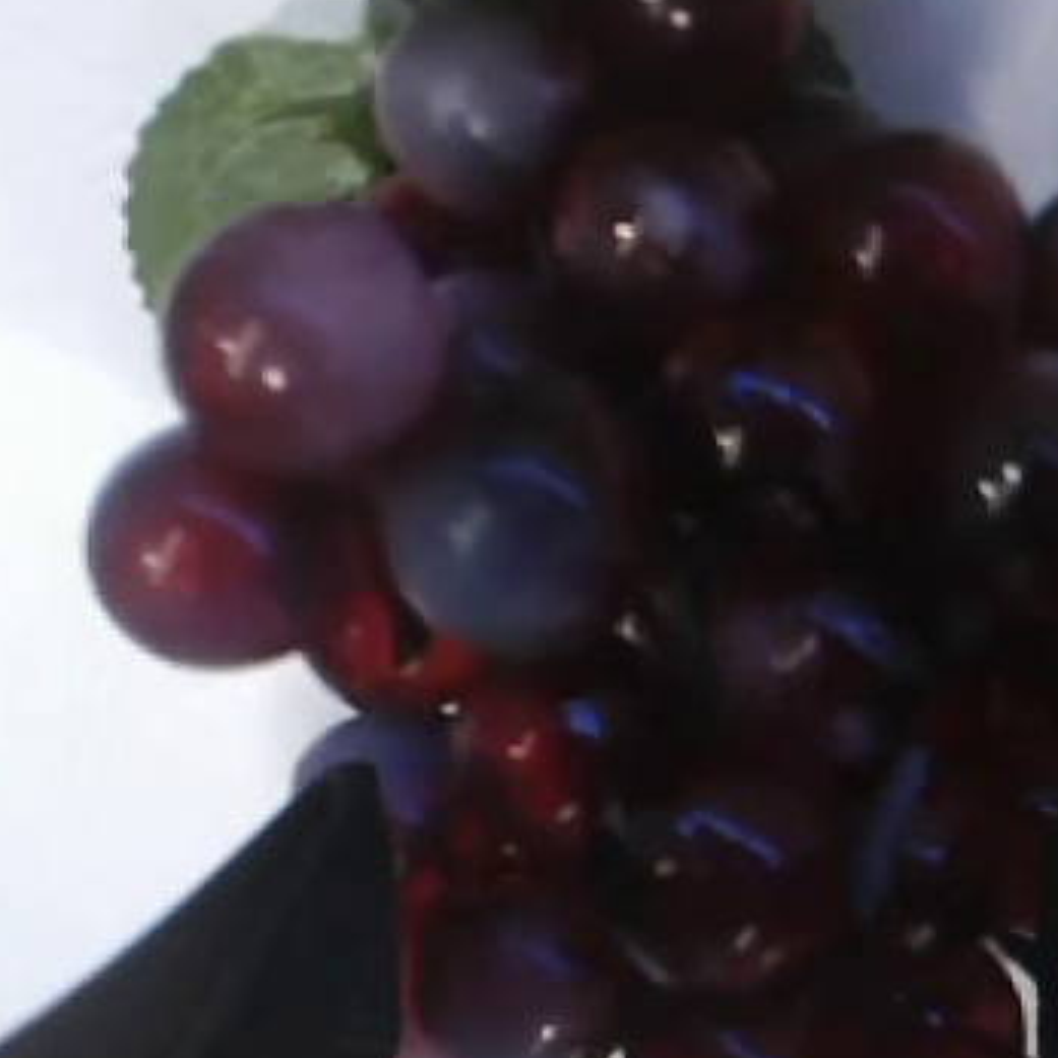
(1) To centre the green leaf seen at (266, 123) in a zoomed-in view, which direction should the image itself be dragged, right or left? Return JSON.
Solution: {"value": "right"}
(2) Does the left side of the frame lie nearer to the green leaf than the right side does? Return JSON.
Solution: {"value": "yes"}
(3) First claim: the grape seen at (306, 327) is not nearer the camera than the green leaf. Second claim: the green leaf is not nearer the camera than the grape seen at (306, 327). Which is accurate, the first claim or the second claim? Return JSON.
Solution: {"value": "the second claim"}
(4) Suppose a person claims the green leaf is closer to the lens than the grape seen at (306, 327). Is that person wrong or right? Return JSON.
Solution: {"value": "wrong"}
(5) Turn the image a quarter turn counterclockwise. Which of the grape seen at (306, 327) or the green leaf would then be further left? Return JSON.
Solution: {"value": "the green leaf"}
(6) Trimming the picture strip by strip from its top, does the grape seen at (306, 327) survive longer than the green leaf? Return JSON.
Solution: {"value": "yes"}
